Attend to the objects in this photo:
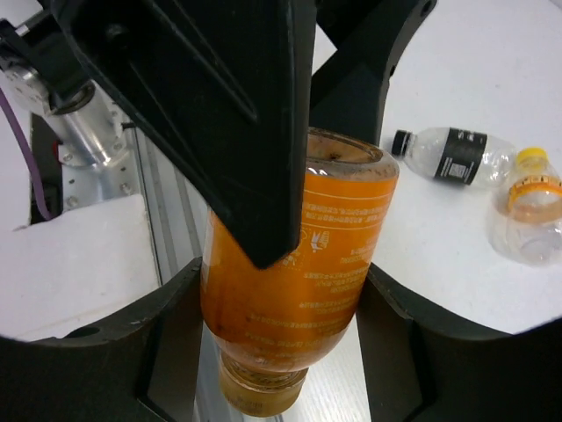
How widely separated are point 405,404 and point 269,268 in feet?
0.156

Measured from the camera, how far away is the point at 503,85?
52.9 centimetres

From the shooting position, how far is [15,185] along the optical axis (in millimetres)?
413

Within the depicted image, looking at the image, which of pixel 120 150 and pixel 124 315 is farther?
pixel 120 150

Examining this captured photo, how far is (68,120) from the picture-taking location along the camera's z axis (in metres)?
0.370

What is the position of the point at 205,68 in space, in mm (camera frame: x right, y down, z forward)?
(-17, -30, 72)

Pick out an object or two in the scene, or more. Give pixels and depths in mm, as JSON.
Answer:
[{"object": "yellow-capped bottle", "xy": [527, 207], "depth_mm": 386}]

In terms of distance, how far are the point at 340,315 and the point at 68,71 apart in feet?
1.142

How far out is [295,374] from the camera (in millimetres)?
133

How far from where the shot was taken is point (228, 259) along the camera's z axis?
104 mm

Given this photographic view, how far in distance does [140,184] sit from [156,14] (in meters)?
0.381

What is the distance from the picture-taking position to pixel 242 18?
0.067 m

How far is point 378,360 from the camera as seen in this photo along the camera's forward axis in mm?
104

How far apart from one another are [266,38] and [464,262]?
381mm

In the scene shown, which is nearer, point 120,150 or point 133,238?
point 133,238

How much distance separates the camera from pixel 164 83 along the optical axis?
7.4cm

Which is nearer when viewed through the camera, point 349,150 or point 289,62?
point 289,62

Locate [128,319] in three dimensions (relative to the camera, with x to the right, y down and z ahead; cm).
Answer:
(-3.9, 2.6, 8.5)
